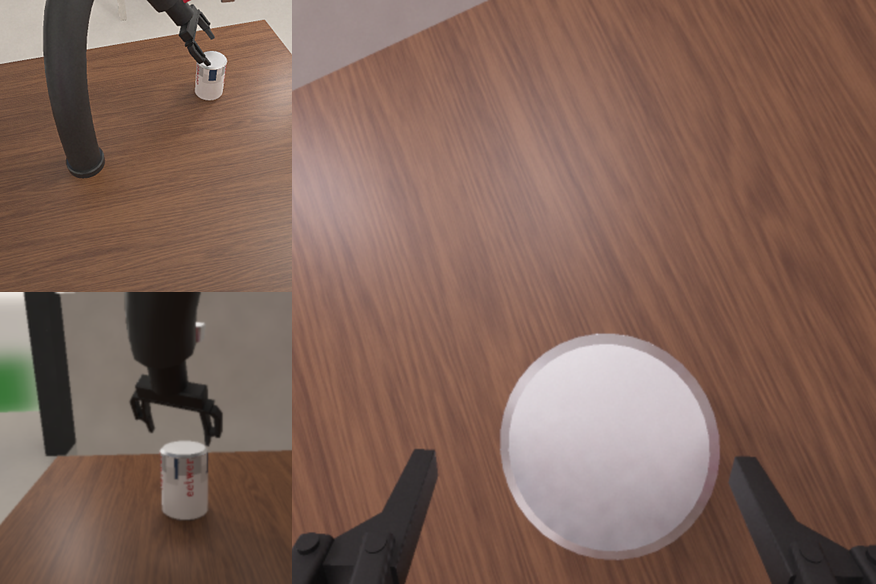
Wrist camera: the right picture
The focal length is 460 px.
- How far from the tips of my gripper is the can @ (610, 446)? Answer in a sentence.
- The Euclidean distance from the gripper fingertips to the can @ (610, 446) is 2 cm.
